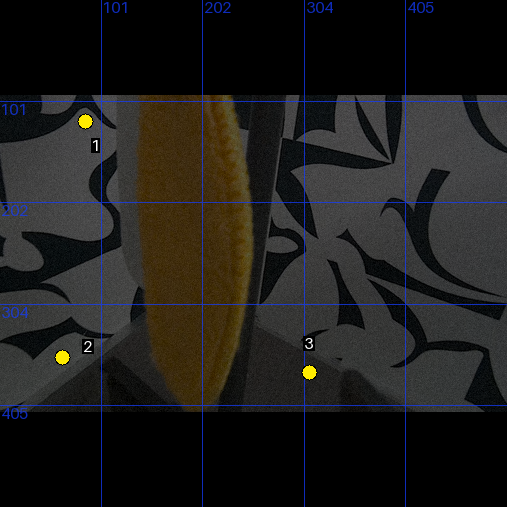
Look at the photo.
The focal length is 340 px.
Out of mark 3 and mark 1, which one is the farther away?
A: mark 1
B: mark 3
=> B
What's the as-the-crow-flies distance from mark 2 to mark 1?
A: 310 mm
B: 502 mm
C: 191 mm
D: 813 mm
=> A
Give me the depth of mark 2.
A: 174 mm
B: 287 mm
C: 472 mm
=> C
